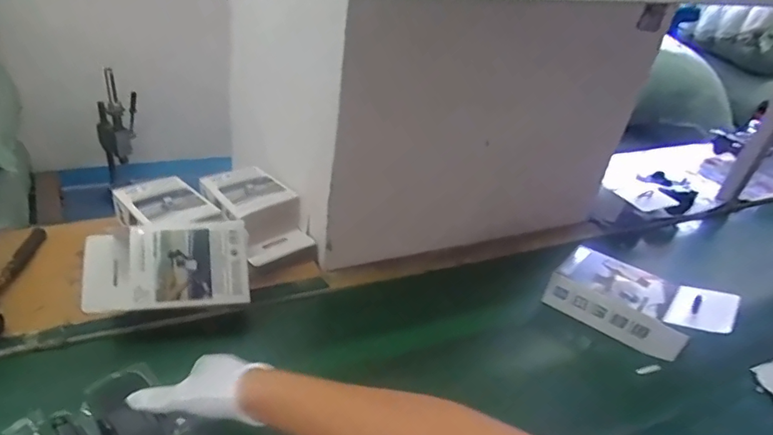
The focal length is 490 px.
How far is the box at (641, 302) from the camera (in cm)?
84.8
